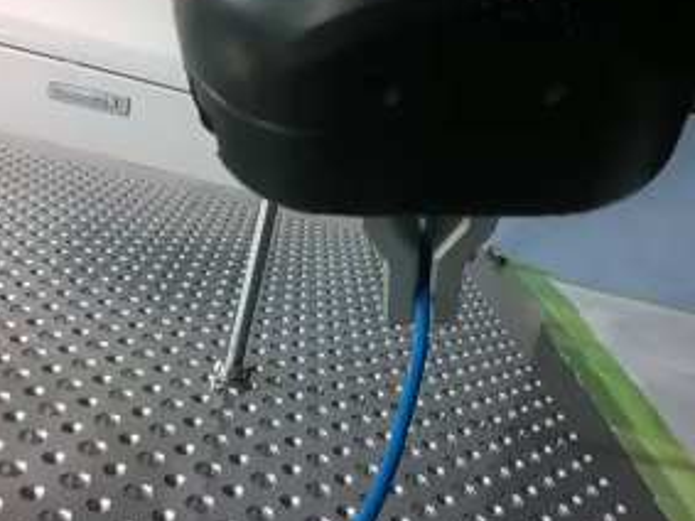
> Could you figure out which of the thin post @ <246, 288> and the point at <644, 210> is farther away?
point at <644, 210>
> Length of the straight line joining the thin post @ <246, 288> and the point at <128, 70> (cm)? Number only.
89.1
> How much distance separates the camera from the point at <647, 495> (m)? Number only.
0.331
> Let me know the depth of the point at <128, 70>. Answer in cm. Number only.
112.4
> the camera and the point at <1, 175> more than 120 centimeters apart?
No
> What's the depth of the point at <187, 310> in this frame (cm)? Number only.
40.1
